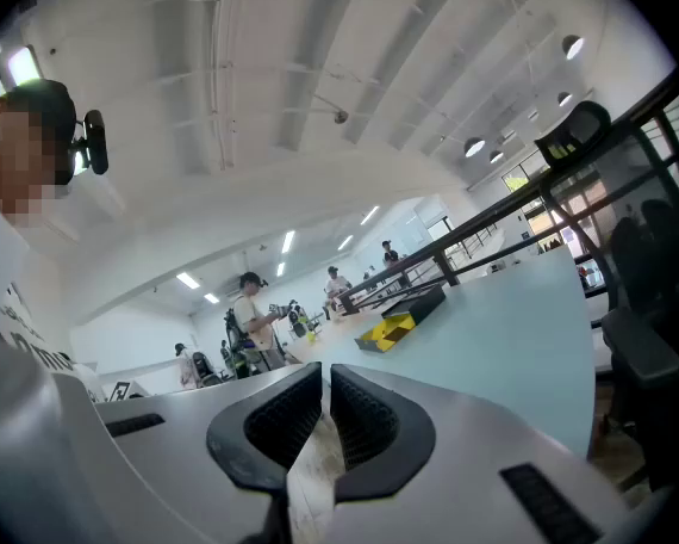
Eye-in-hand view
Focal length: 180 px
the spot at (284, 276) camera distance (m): 6.23
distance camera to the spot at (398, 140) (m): 3.93
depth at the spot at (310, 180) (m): 2.79
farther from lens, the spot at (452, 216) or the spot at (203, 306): spot at (203, 306)
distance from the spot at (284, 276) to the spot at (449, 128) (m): 6.78
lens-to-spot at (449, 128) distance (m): 3.64
